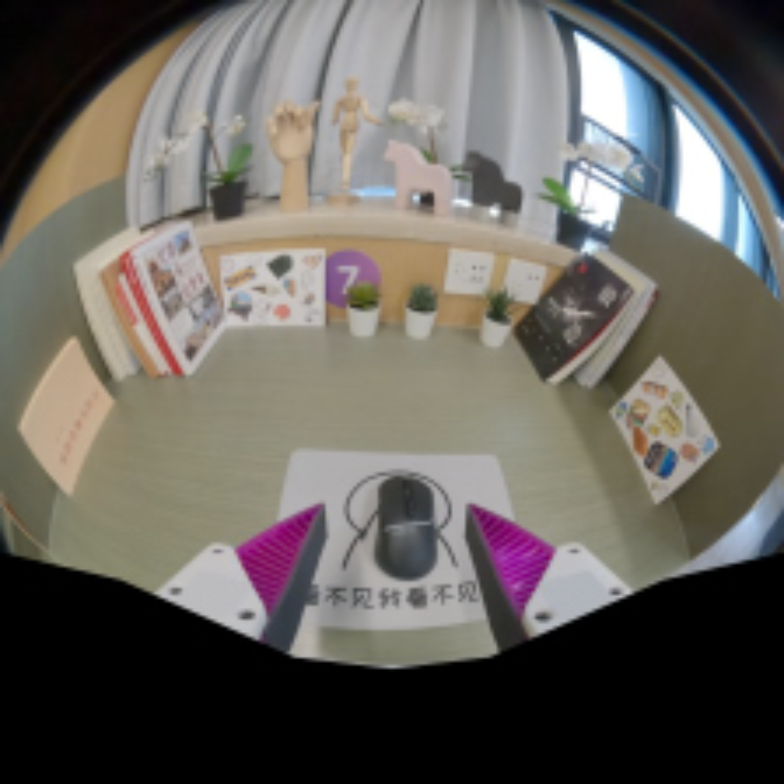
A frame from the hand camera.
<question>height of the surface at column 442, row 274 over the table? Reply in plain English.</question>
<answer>Relative to the table, the height of the surface at column 442, row 274 is 11.1 cm.</answer>
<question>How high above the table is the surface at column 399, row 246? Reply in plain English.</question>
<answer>Measured up from the table, the surface at column 399, row 246 is at 15.5 cm.</answer>
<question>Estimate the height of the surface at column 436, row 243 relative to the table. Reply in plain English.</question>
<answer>Measured up from the table, the surface at column 436, row 243 is at 16.7 cm.</answer>
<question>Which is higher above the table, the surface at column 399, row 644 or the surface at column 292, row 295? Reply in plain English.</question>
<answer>The one that's higher is the surface at column 292, row 295.</answer>
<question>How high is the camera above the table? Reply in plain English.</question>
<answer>The lens's height over the table is 30.4 cm.</answer>
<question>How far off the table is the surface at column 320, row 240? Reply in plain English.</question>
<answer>Relative to the table, the height of the surface at column 320, row 240 is 16.2 cm.</answer>
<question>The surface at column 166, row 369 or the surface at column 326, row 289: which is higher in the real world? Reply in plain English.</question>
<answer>Of the surface at column 166, row 369 and the surface at column 326, row 289, the surface at column 326, row 289 is higher.</answer>
